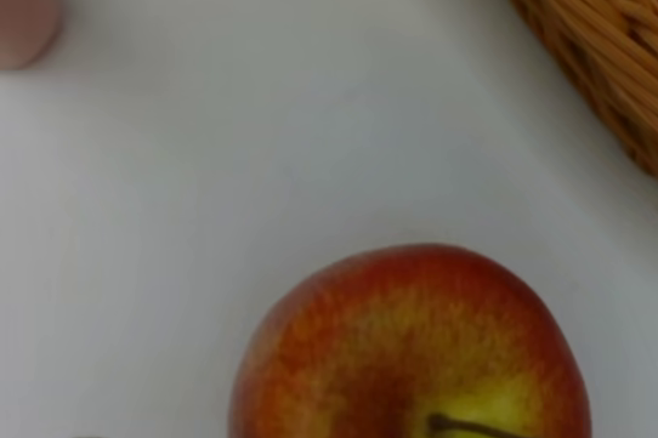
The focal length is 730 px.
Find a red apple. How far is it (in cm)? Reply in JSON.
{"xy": [406, 417], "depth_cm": 14.1}
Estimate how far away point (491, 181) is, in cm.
21.8
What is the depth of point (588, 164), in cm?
22.8
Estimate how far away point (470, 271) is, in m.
0.149
